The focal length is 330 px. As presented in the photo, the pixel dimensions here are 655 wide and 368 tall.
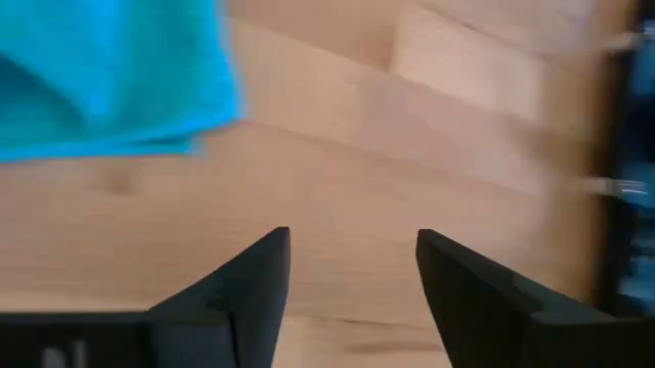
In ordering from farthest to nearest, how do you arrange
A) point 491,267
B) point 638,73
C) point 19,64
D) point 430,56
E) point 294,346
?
point 638,73
point 430,56
point 294,346
point 19,64
point 491,267

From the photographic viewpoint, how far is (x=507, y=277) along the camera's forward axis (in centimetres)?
7.1

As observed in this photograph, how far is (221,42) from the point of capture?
16.0cm

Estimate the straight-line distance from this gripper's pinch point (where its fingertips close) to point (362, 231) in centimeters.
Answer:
7.8

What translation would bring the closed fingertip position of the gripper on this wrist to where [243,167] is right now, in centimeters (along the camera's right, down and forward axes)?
(-5.2, -2.7, 5.6)

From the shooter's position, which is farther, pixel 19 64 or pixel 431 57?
pixel 431 57

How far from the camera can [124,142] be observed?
5.81 inches

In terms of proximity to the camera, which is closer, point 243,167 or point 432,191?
point 243,167

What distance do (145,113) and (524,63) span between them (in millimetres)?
232

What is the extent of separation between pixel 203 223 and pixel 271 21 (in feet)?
0.35

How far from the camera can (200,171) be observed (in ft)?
0.52

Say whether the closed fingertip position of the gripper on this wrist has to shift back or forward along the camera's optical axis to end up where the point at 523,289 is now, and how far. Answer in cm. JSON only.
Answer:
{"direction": "back", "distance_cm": 4.4}

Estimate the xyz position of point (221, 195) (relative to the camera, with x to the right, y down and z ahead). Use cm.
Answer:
(-5.1, 0.6, 16.2)

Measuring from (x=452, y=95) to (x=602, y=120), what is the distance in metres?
0.14

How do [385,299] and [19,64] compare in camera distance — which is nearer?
[19,64]

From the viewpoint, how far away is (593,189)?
24.2 centimetres

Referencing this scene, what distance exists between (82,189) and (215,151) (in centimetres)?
5.8

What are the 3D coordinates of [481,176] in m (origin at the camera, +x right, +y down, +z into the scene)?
(0.099, -0.005, 0.211)

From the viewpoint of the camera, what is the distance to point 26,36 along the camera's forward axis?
134 millimetres

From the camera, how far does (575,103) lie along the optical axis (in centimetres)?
23.7

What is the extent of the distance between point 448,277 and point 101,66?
16.1 centimetres

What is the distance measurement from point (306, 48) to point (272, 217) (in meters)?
0.09

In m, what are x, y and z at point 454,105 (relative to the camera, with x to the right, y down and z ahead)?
(0.080, -0.048, 0.205)

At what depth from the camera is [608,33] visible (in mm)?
247

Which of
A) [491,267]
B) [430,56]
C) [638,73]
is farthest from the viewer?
[638,73]

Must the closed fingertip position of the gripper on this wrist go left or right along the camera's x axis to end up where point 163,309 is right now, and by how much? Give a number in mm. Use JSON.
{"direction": "left", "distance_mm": 38}

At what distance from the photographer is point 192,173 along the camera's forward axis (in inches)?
6.23
